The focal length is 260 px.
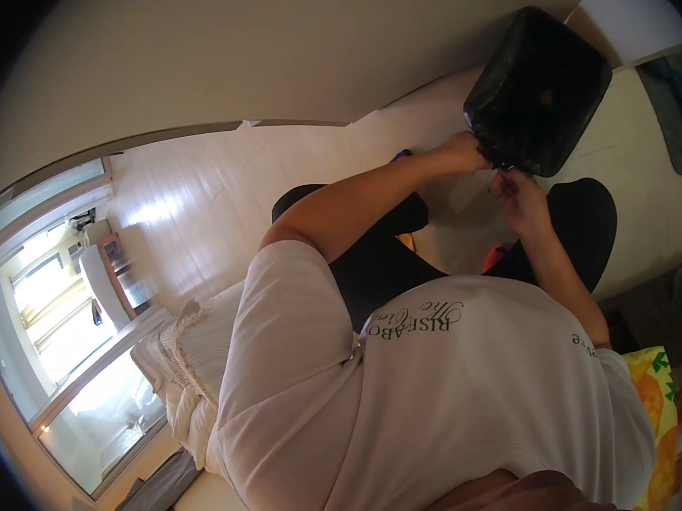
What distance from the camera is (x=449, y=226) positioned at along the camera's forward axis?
2.298 ft

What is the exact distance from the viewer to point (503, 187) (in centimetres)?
36.1

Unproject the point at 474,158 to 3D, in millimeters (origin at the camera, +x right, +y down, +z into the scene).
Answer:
(178, -135, 306)

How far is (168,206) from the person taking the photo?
4.253 ft

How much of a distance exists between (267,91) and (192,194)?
82.0 centimetres

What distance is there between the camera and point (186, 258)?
1.451m

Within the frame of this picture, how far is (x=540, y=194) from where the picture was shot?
28.3 cm

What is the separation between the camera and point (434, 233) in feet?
2.397

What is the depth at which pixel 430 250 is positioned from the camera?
75.7 cm

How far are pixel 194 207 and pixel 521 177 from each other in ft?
4.437

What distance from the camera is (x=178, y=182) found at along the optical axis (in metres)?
1.158

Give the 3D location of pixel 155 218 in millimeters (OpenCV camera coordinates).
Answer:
(-1260, -261, 1443)

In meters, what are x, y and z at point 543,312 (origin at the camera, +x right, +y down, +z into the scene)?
(0.185, 0.051, 0.183)

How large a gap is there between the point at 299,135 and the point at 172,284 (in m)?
1.589

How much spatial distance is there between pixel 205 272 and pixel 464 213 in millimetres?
1416

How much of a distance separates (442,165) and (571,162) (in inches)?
19.15

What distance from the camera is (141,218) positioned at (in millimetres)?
1541

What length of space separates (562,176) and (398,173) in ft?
1.771
